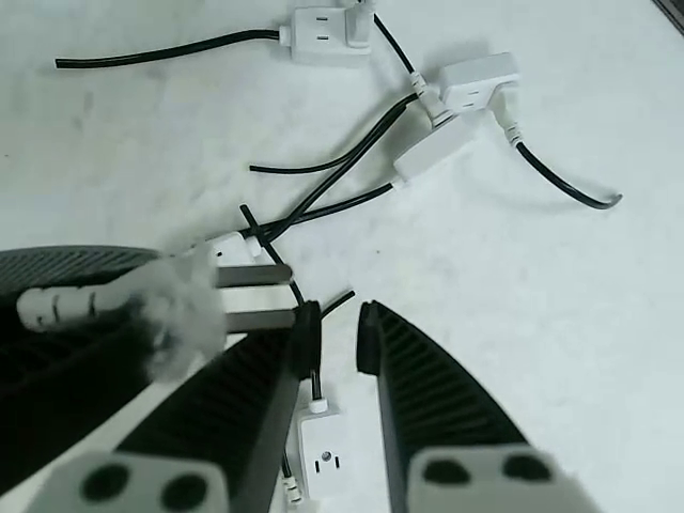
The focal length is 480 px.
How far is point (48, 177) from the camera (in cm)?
28.5
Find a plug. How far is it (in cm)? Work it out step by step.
Position in the image: (324, 448)
Opposite edges: (300, 451), (347, 446)
Apparent size = √((347 − 300)² + (451 − 446)²) = 47 px
Physical size ≈ 2.9 cm
Distance = focal length × physical size ÷ apparent size = 480 × 2.9 ÷ 47 = 29.6 cm
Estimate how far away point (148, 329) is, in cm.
10.8
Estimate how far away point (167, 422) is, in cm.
8.7
